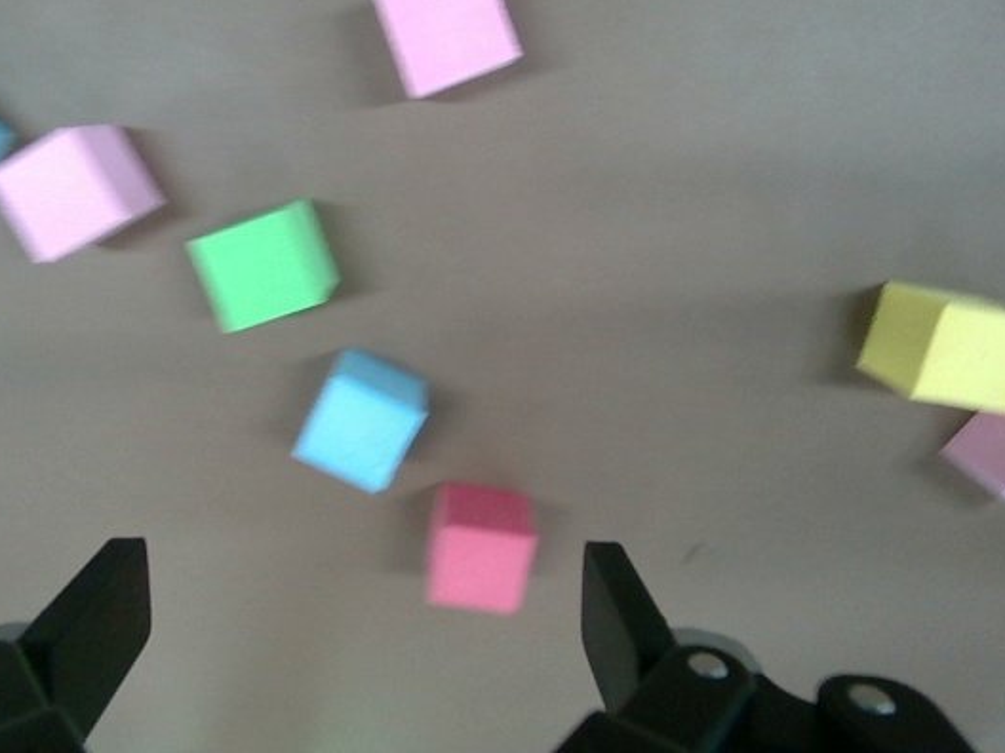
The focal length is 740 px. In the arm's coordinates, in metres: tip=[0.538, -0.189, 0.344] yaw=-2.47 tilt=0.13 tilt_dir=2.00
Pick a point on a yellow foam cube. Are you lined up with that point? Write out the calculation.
Yellow foam cube: pixel (941, 345)
Where the gripper would land: (412, 287)
Gap right in the picture ≈ 0.320 m
Gap up in the picture ≈ -0.028 m
Picture right, in the arm's axes = (cos(yaw), sin(yaw)) = (cos(-2.47), sin(-2.47)) = (-0.783, -0.622)
Picture up, in the arm's axes = (-sin(yaw), cos(yaw)) = (0.622, -0.783)
Move = gap right × picture right + gap up × picture up = 0.320 × (-0.783, -0.622) + (-0.028) × (0.622, -0.783) = (-0.268, -0.177) m
Target = tip + move = (0.538, -0.189) + (-0.268, -0.177) = (0.270, -0.366) m
Length of the move = √((-0.268)² + (-0.177)²) = 0.321 m
Lined up (within 0.02 m)? 0.321 ≥ 0.02, so no
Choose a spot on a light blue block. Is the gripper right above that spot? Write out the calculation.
Light blue block: pixel (370, 411)
Where the gripper would land: (412, 287)
Gap right in the picture ≈ -0.026 m
Gap up in the picture ≈ -0.068 m
Picture right, in the arm's axes = (cos(yaw), sin(yaw)) = (cos(-2.47), sin(-2.47)) = (-0.783, -0.622)
Picture up, in the arm's axes = (-sin(yaw), cos(yaw)) = (0.622, -0.783)
Move = gap right × picture right + gap up × picture up = -0.026 × (-0.783, -0.622) + (-0.068) × (0.622, -0.783) = (-0.022, 0.069) m
Target = tip + move = (0.538, -0.189) + (-0.022, 0.069) = (0.516, -0.120) m
Length of the move = √((-0.022)² + 0.069²) = 0.072 m
Lined up (within 0.02 m)? 0.072 ≥ 0.02, so no
